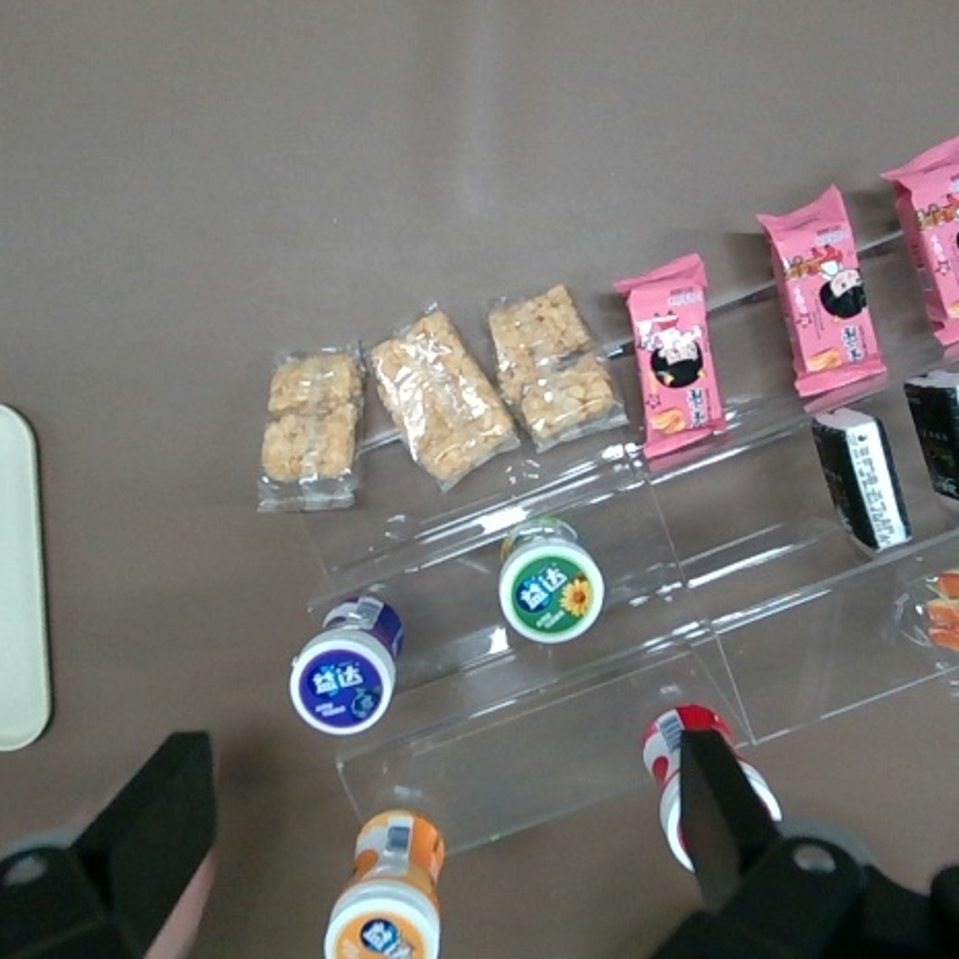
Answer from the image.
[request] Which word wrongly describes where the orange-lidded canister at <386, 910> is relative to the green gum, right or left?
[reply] Right
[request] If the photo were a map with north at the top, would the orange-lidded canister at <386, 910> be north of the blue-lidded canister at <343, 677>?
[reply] No
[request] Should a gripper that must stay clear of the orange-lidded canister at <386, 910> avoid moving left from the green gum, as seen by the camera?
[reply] Yes
